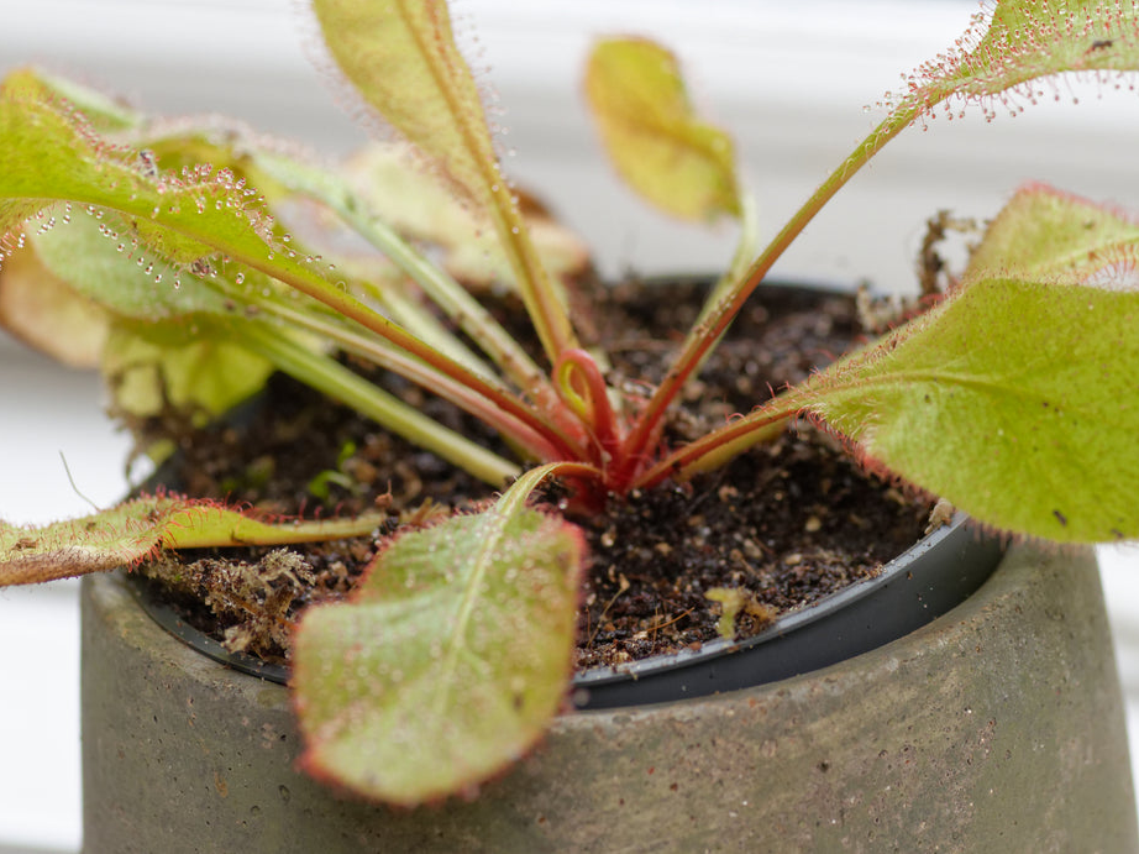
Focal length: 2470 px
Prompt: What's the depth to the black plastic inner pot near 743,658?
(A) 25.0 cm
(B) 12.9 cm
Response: A

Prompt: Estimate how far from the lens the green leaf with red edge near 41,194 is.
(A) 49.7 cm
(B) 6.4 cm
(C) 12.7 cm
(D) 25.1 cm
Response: D

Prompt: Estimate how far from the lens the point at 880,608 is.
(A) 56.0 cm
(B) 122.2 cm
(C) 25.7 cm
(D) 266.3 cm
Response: C

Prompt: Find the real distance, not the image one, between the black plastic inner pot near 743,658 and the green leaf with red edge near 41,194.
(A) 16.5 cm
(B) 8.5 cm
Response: B

